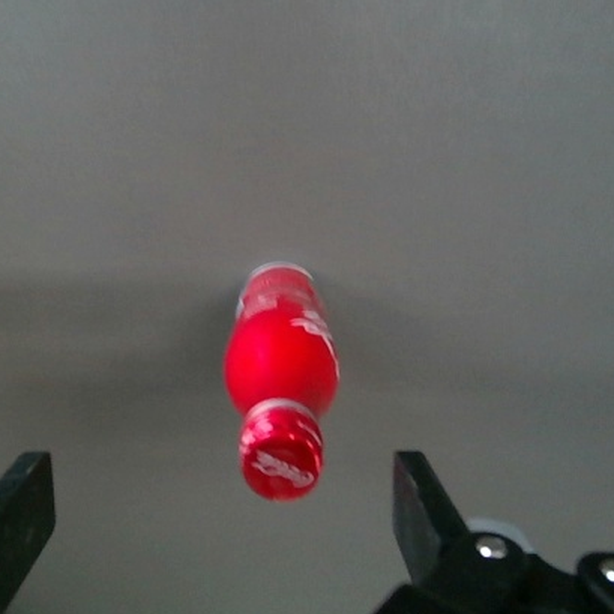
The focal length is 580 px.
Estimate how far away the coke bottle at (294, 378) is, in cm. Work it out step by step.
Actual size ≈ 4.2 cm
Endpoints: (228, 390), (338, 371)
Size in the image = √((338 − 228)² + (390 − 371)²) = 112 px
Depth = focal length × actual size ÷ size in the image = 580 × 4.2 ÷ 112 = 21.8 cm
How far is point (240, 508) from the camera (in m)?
0.39
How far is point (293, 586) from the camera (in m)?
0.40
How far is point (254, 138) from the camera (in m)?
0.34
